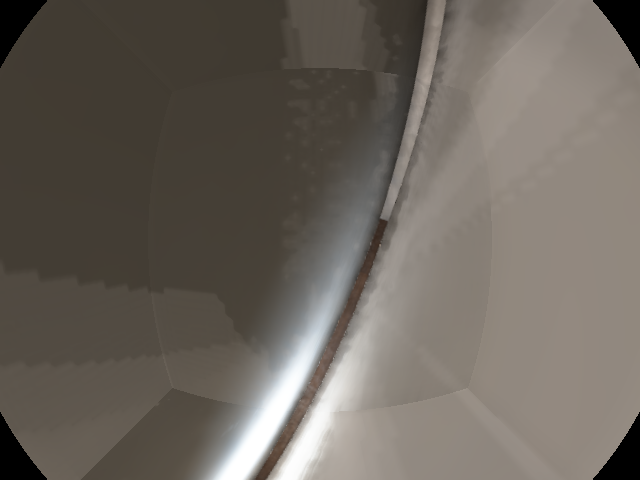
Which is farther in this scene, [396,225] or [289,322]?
[396,225]

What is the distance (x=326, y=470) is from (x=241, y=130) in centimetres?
25.5

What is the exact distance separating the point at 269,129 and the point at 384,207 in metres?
2.33

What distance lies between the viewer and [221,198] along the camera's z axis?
6.8 cm

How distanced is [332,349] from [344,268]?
5.120 feet

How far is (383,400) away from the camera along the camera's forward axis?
117 mm

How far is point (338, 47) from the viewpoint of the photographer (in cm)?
9.2

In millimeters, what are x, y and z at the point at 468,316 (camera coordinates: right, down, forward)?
(61, 31, 72)

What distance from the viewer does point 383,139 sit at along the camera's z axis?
408 mm

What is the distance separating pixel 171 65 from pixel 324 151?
116 mm

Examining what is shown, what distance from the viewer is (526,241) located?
4.8cm

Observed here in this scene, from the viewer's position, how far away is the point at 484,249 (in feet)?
0.26

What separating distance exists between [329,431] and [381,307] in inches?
8.47

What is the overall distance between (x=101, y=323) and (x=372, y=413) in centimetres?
16.6

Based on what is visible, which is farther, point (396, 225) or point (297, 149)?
point (396, 225)

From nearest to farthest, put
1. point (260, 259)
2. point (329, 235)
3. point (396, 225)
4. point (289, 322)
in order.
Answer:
point (260, 259)
point (289, 322)
point (329, 235)
point (396, 225)

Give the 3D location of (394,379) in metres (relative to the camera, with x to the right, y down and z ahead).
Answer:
(0.050, 0.094, 0.121)

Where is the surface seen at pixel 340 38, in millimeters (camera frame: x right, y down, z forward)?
(12, -118, 89)

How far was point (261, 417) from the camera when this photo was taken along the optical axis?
0.27 meters

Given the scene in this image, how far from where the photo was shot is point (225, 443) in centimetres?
14.3

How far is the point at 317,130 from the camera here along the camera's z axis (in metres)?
0.12

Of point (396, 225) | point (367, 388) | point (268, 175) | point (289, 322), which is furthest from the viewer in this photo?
point (396, 225)

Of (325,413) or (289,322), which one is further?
(325,413)
